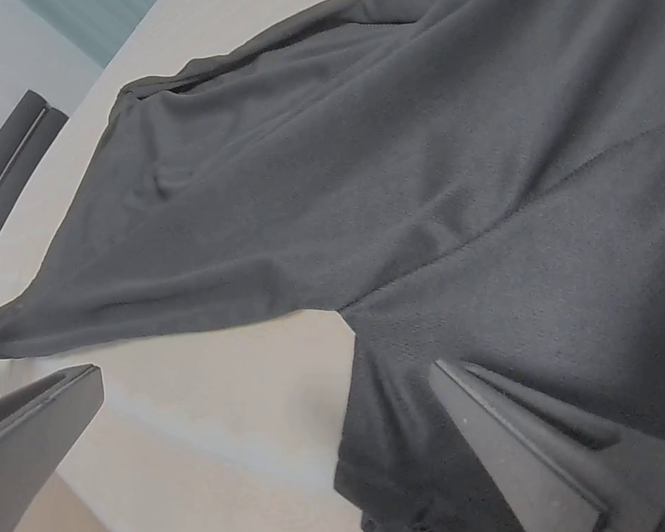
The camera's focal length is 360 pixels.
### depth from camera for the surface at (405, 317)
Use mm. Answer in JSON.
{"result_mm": 132}

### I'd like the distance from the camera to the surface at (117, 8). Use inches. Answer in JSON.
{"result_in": 57}

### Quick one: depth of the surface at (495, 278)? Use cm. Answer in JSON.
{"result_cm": 12}

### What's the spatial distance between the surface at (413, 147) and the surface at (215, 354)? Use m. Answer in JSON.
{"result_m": 0.14}

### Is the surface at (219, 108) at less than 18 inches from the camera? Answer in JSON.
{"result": true}

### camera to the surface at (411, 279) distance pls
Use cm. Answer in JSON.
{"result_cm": 14}

